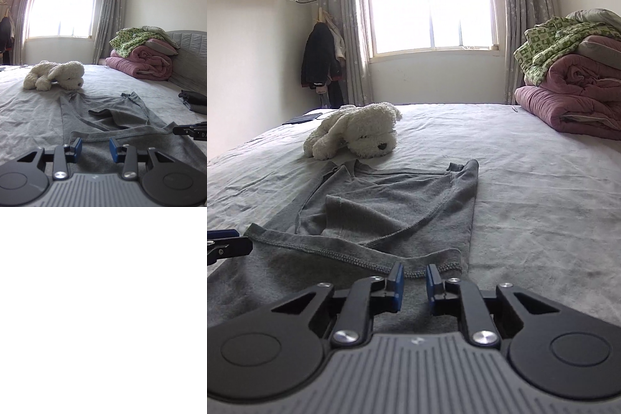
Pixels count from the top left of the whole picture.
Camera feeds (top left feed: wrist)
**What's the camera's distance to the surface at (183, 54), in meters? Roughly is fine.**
0.95m from the camera.

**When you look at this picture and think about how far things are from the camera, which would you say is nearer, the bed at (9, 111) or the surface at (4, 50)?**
The bed at (9, 111) is closer.

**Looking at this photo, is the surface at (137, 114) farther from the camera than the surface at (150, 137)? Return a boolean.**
True

